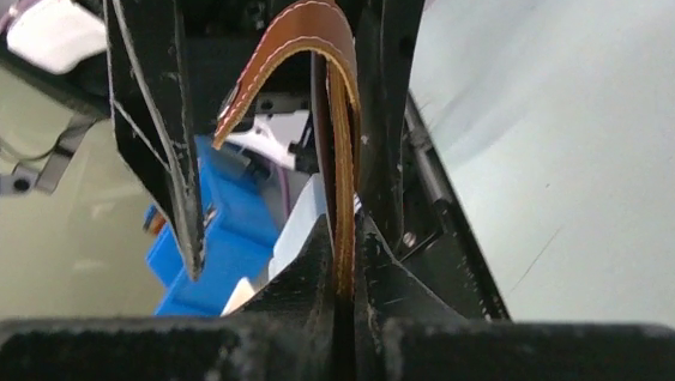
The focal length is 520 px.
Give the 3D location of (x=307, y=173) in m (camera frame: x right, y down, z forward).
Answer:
(-0.030, -0.018, 0.528)

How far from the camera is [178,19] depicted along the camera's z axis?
0.17m

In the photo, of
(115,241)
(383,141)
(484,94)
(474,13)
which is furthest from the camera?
(115,241)

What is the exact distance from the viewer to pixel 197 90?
0.717 ft

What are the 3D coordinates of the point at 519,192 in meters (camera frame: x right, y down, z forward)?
(0.171, 0.001, 0.479)

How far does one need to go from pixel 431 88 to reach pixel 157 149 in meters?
0.50

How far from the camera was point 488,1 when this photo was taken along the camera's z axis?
0.62 meters

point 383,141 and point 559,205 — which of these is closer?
point 383,141

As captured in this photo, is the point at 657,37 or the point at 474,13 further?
the point at 474,13

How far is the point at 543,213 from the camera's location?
0.45m

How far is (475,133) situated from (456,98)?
0.222 ft

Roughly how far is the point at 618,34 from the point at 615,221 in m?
0.18

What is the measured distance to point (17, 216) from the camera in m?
1.34

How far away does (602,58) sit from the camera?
460 mm

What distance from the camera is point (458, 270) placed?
0.50 m

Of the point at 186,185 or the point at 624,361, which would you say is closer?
the point at 624,361

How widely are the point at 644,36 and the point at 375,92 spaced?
35.3 centimetres

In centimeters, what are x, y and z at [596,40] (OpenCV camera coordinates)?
(24.5, -14.2, 47.3)

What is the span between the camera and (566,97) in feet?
1.56

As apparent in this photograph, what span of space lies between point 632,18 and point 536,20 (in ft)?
0.36

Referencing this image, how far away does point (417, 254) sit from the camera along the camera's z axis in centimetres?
55.2

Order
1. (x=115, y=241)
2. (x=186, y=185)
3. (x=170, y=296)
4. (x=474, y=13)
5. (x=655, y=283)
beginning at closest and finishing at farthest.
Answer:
(x=186, y=185)
(x=655, y=283)
(x=474, y=13)
(x=170, y=296)
(x=115, y=241)

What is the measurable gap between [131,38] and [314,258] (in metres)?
0.11
